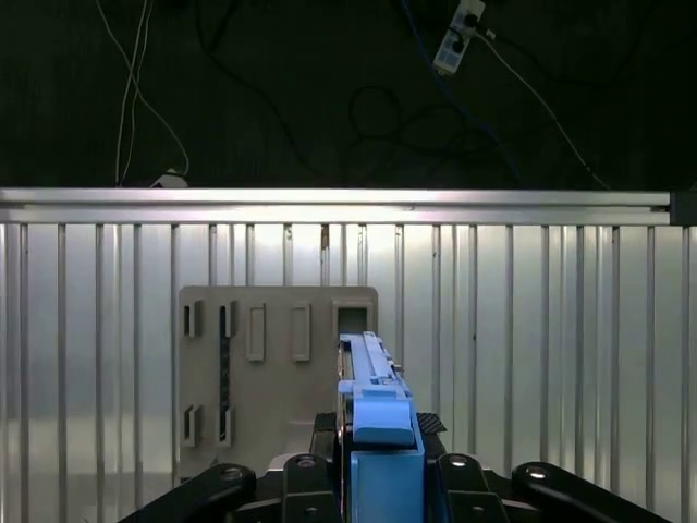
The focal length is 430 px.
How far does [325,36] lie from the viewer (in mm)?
1275

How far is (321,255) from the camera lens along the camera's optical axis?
465 mm

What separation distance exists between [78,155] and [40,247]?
3.254 feet

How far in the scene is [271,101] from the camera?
50.13 inches

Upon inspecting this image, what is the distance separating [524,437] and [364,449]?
40.6 cm

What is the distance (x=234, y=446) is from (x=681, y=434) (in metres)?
0.484

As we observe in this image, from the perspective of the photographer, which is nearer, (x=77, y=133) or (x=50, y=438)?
(x=50, y=438)

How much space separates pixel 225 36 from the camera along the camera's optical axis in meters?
1.274

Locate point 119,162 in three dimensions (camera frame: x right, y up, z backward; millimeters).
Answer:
(-670, 306, -1269)

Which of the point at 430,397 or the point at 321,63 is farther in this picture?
the point at 321,63

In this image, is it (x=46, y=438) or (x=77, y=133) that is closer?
(x=46, y=438)

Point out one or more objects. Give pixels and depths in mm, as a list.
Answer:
- held disk (273, 361): 450 mm

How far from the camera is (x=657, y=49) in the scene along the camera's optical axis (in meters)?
1.306

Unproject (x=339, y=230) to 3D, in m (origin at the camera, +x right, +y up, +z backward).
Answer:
(-0.007, 0.038, -0.462)

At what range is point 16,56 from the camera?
1275 mm

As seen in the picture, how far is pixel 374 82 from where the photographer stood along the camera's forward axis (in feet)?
4.192

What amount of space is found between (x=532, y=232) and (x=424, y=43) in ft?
3.374

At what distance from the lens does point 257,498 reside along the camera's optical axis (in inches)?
4.40
